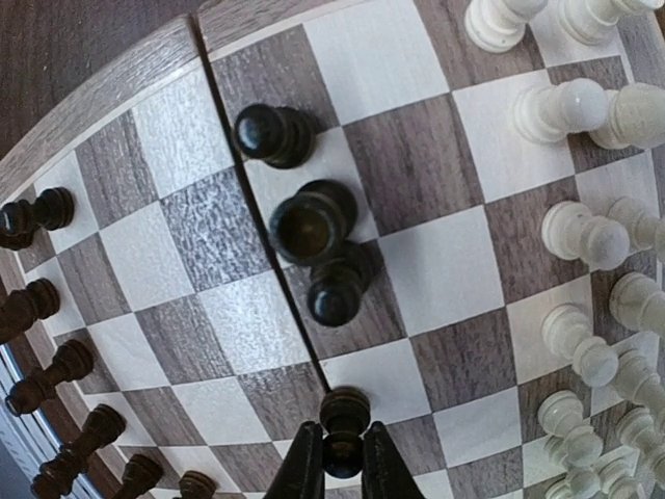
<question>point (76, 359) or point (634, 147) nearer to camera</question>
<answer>Point (634, 147)</answer>
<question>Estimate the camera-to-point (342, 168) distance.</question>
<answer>0.089 m</answer>
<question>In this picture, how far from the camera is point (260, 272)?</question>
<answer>0.098 m</answer>
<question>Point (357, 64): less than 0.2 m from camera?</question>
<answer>Yes</answer>
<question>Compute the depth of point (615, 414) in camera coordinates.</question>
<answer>0.099 m</answer>
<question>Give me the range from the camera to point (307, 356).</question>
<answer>0.103 m</answer>
